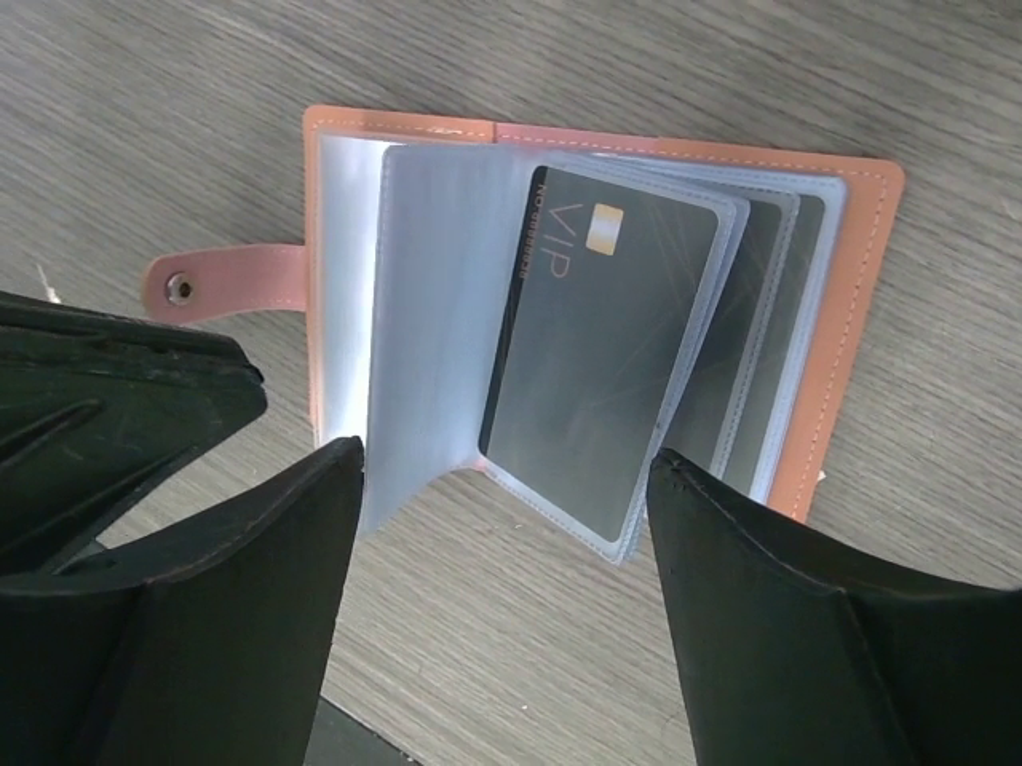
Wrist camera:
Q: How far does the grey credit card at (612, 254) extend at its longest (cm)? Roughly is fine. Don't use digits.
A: nine centimetres
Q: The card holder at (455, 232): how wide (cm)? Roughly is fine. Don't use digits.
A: seven centimetres
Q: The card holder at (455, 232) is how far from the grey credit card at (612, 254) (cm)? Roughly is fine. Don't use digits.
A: four centimetres
